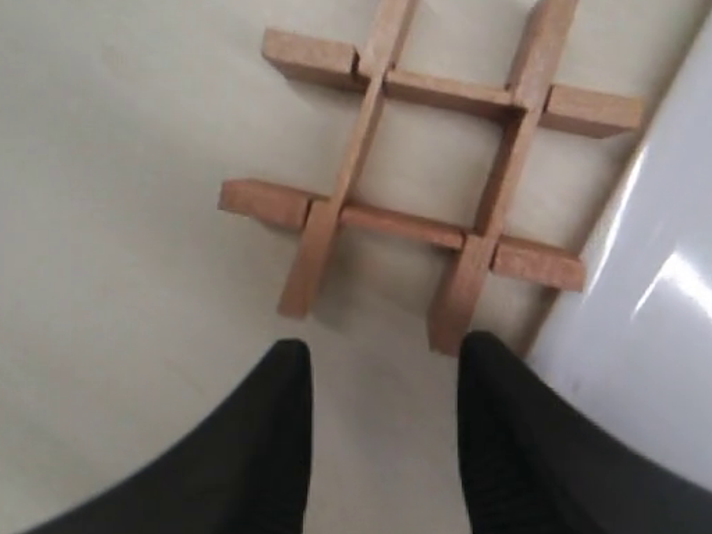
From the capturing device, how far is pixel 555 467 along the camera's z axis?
0.075 metres

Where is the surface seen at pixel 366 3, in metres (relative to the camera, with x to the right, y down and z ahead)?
(0.002, -0.061, 0.156)

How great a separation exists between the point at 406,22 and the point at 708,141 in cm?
7.3

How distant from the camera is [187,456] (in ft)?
0.260

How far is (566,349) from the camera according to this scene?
16.2 cm

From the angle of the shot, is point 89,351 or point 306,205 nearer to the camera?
point 306,205

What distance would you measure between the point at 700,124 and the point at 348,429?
108mm

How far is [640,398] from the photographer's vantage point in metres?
0.163

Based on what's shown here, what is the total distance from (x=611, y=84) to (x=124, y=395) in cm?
13.6

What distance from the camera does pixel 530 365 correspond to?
16.3cm

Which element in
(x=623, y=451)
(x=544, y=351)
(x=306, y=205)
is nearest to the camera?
(x=623, y=451)

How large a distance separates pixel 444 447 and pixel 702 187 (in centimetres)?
8.5

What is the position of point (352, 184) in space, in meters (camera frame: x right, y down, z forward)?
(-0.001, -0.018, 0.150)

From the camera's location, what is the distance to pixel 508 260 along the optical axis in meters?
0.140

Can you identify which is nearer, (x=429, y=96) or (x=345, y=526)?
(x=429, y=96)

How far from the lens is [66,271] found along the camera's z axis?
166 mm

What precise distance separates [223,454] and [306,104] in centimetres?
9.9

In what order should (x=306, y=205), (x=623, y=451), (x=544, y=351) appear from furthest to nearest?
(x=544, y=351), (x=306, y=205), (x=623, y=451)

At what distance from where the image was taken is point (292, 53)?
140mm

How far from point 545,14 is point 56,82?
11.2 cm

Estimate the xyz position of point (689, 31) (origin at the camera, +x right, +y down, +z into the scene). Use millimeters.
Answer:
(75, -53, 153)

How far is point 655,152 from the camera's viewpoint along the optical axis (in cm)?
15.6

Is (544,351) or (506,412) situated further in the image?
(544,351)
